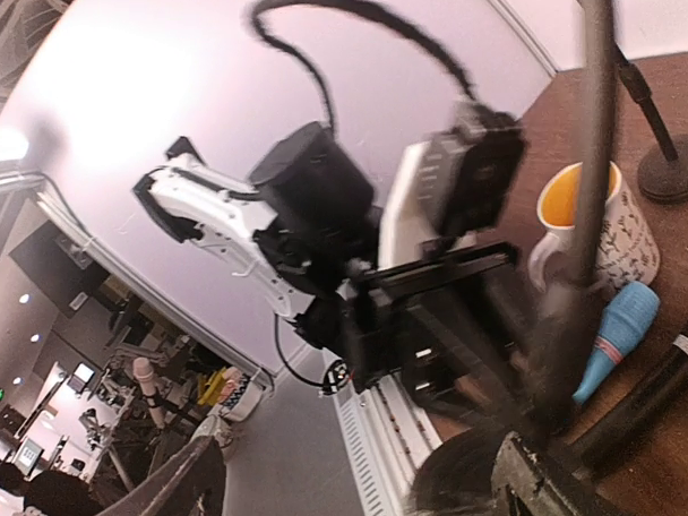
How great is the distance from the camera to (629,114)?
44.7cm

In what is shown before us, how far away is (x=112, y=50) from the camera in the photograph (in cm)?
61.8

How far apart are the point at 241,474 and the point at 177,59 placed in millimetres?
844

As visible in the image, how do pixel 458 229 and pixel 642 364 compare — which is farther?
pixel 642 364

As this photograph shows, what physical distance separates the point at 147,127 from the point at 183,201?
17.24 inches

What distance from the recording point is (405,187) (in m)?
0.149

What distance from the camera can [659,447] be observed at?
0.196 m

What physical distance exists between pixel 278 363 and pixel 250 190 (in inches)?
23.67

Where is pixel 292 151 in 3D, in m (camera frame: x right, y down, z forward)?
(-0.029, -0.061, 0.212)

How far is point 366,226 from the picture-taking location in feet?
0.764

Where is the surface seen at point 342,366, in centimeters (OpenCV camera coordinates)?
(-0.3, 19.3, 66.7)

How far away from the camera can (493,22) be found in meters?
0.738

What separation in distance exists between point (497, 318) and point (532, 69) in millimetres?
882

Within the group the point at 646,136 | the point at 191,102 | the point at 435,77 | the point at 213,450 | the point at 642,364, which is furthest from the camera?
the point at 435,77

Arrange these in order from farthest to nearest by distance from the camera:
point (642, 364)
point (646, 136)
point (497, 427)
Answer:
point (646, 136) > point (642, 364) > point (497, 427)

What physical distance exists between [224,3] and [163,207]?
1.685ft

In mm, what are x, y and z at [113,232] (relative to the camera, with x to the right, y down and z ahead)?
(-494, -53, 722)

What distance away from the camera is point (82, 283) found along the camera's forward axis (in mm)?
786

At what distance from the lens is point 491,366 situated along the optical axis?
0.437 feet

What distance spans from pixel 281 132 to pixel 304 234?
0.561 m

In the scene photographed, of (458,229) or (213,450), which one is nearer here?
(213,450)

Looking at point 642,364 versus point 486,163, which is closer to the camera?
point 486,163

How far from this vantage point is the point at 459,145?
119mm
